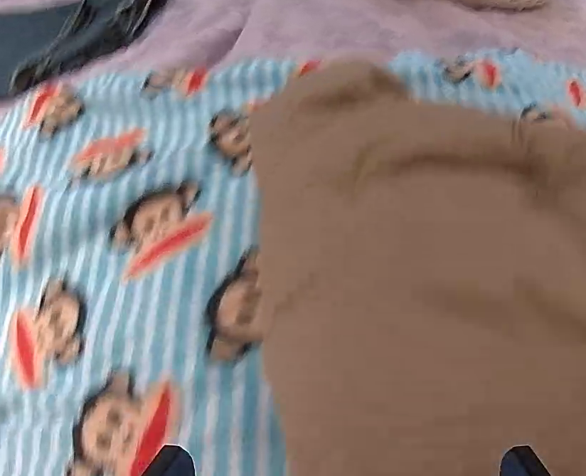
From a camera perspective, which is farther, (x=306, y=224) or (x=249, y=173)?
(x=249, y=173)

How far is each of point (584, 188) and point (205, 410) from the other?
22.8 cm

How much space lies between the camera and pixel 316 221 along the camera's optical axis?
196 millimetres

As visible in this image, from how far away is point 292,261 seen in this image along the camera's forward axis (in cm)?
19.2

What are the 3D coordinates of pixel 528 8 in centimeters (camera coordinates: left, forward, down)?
(-35.4, 57.1, -39.7)

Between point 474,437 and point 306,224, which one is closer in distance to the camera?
point 474,437

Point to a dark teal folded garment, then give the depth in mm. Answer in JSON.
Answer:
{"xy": [38, 38], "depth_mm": 569}

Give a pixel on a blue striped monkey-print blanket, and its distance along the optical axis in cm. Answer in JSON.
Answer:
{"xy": [58, 272], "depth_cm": 30.7}

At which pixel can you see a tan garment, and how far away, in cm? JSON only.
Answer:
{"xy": [513, 308], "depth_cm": 14.1}

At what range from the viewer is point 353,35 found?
49.7cm

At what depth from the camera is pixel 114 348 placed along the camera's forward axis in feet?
0.854

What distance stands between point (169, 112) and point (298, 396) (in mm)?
320

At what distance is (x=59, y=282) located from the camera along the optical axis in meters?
0.301

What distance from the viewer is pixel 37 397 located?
0.793 ft

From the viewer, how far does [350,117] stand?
0.223m

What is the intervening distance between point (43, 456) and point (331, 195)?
0.750ft

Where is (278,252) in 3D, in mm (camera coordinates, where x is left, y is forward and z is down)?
(7, 202, 7)

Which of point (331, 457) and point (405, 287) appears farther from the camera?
point (405, 287)

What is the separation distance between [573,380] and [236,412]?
17.5 cm

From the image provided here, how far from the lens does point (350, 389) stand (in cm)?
14.3

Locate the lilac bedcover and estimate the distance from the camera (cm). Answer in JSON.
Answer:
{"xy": [272, 9], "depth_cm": 56.3}
